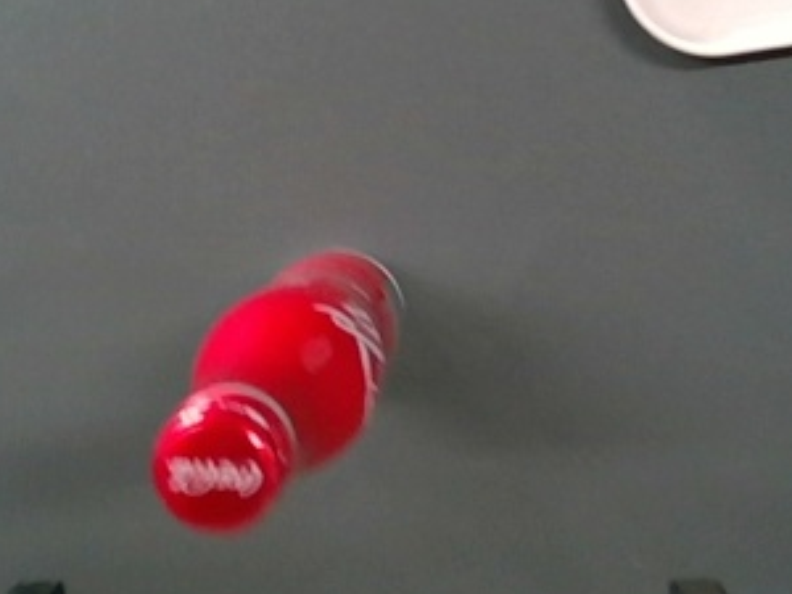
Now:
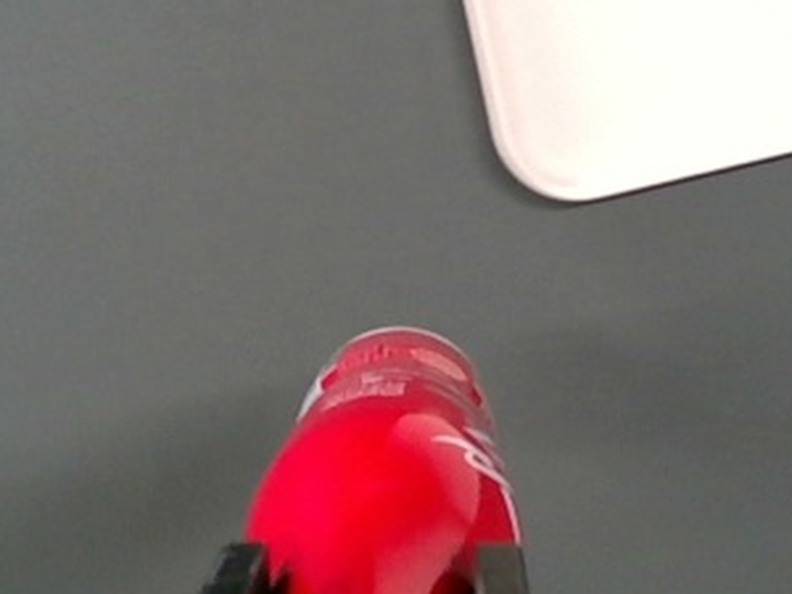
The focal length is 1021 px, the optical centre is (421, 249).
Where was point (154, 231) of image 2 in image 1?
[238, 53]
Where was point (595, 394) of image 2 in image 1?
[703, 282]
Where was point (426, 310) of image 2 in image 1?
[521, 167]
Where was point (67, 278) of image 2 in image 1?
[145, 97]
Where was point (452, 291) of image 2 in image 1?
[552, 149]
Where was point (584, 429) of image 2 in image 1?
[687, 320]
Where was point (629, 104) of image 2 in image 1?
out of view
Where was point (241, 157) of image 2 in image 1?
out of view
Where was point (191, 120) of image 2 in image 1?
out of view
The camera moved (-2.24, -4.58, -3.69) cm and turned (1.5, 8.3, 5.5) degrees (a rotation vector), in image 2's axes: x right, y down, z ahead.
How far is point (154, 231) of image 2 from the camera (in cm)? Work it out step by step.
Same point in image 1: (238, 53)
Lens distortion: small
Without the rotation = (238, 53) rotated by (-1.5, -8.3, -5.5) degrees = (64, 100)
Parallax in y = 100 − 231 = -131 px
Pixels from centre = 100 − 249 = -149 px
Depth = (focal length × move down − pixels from centre × move ahead) / parallax = (1021 × (-4.58) − (-149) × (-3.69)) / (-131) = (-4676.18 − 549.81) / (-131) = -5225.99 / (-131) = 39.9 cm
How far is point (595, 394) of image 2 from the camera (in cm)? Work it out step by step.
Same point in image 1: (703, 282)
Lens distortion: small
Without the rotation = (703, 282) rotated by (-1.5, -8.3, -5.5) degrees = (552, 288)
Parallax in y = 288 − 394 = -106 px
Pixels from centre = 288 − 249 = 39 px
Depth = (focal length × move down − pixels from centre × move ahead) / parallax = (1021 × (-4.58) − 39 × (-3.69)) / (-106) = (-4676.18 − (-143.91)) / (-106) = -4532.27 / (-106) = 42.8 cm
